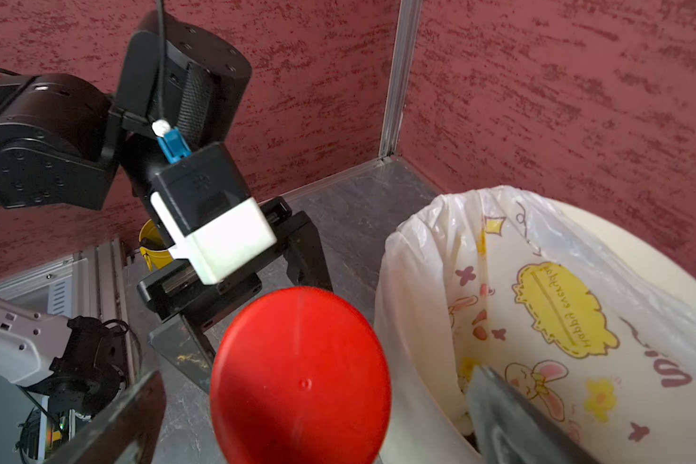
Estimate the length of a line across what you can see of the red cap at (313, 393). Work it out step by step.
Actual size ≈ 6.1 cm
Opposite edges: (210, 393), (390, 393)
Size in the image = 390 − 210 = 180 px
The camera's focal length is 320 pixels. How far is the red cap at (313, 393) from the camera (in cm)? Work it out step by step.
Depth = focal length × actual size / size in the image = 320 × 6.1 / 180 = 10.8 cm
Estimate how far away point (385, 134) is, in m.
0.90
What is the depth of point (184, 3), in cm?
50.5
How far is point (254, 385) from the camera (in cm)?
10.6
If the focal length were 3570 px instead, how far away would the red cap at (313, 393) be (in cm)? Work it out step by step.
Depth = focal length × actual size / size in the image = 3570 × 6.1 / 180 = 121.0 cm
